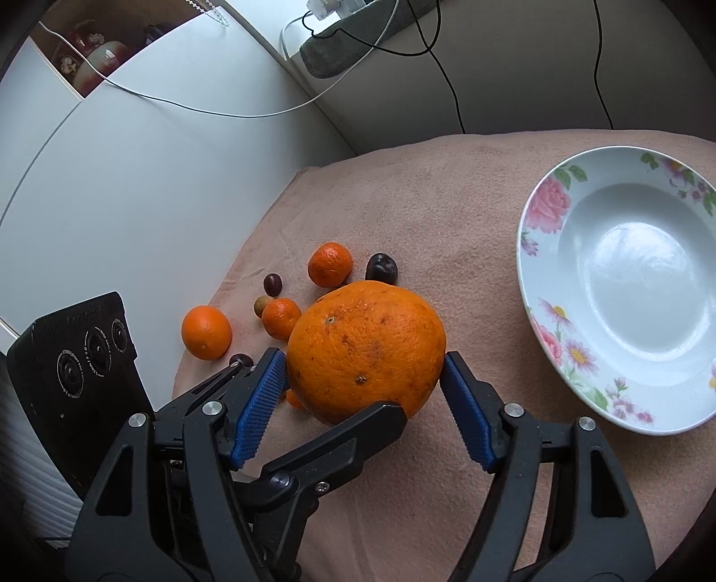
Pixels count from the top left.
Not the pixel distance, the real one: how far is the spot at <338, 335> from the spot at <234, 134>? Measure in metres. 0.410m.
Report the depth value at the spot at <509, 220>. Measure in metres. 0.174m.
Does the spot at <181, 82> lie farther from the camera than the spot at <431, 379>? Reply YES or NO. YES.
Give me the depth of the spot at <338, 335>. Measure in metres. 0.102m.
